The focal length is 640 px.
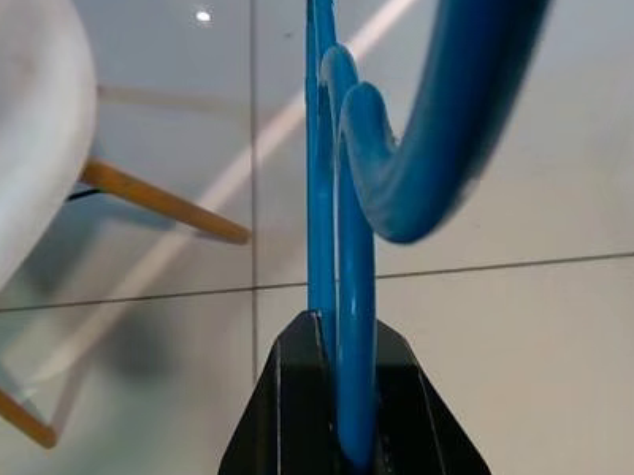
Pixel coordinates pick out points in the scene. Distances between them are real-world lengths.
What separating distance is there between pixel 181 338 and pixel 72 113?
0.416 metres

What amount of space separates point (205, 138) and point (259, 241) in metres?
0.175

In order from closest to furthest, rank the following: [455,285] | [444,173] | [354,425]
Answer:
1. [444,173]
2. [354,425]
3. [455,285]

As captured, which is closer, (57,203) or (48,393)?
(57,203)

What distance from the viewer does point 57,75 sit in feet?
1.524

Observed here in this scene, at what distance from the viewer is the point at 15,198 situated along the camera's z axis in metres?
0.451

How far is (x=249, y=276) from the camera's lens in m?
0.812

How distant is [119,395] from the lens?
0.812 metres

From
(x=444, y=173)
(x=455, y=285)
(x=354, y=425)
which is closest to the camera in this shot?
(x=444, y=173)

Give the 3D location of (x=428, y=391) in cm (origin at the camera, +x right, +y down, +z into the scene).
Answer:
(1.4, 1.9, 7.9)

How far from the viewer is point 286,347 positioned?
0.081 meters

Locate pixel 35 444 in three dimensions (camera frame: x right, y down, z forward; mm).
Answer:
(-374, 275, 825)

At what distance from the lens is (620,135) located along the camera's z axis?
787mm

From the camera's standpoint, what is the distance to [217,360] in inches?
31.44

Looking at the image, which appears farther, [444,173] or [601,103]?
[601,103]

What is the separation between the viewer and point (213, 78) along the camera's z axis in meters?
0.911

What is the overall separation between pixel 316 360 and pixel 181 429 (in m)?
0.762

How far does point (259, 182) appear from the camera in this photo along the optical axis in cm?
84.1

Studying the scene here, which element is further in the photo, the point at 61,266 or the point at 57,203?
the point at 61,266

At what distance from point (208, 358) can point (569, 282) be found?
436 millimetres

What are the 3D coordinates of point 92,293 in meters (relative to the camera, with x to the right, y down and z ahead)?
(-0.308, 0.078, 0.864)

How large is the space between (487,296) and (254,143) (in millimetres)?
361

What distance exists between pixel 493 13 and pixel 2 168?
48.0 cm
